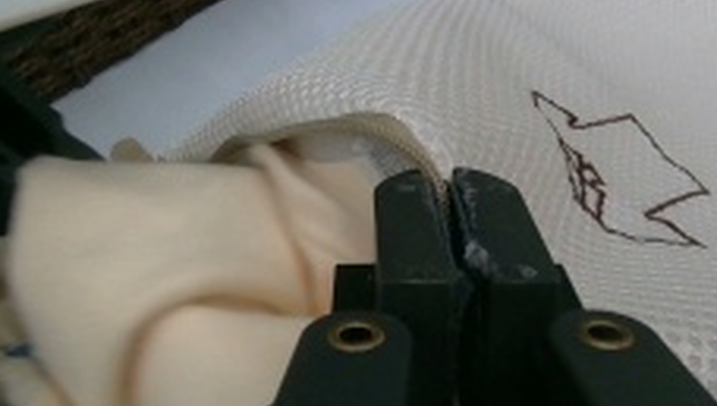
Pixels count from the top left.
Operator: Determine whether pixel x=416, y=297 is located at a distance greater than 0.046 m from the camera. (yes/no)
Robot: yes
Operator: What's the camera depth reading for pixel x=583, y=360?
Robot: 0.067 m
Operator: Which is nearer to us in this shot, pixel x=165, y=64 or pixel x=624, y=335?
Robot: pixel x=624, y=335
